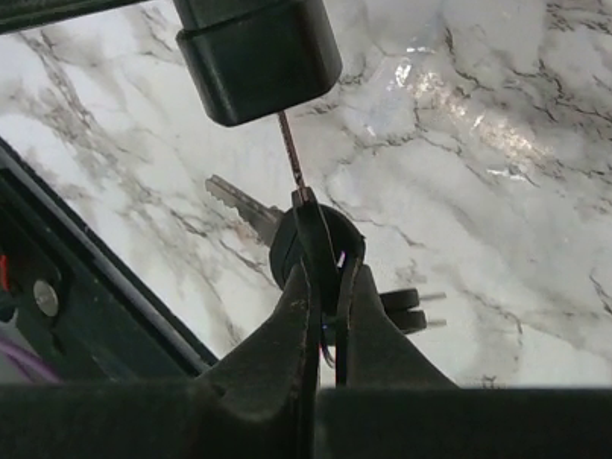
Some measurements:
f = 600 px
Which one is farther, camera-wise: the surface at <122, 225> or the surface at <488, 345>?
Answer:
surface at <122, 225>
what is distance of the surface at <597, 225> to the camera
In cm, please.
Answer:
21.6
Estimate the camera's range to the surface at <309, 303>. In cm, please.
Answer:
11.5
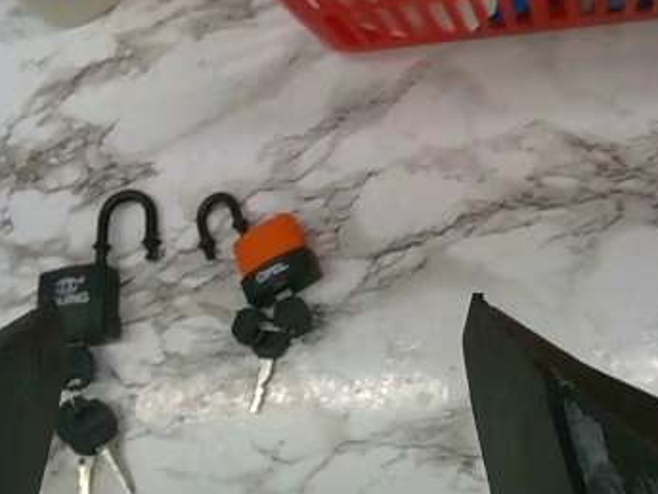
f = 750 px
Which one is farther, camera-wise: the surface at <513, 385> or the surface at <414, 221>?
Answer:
surface at <414, 221>
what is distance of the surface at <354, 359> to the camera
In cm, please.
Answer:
42.6
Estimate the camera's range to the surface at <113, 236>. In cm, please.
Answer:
50.1
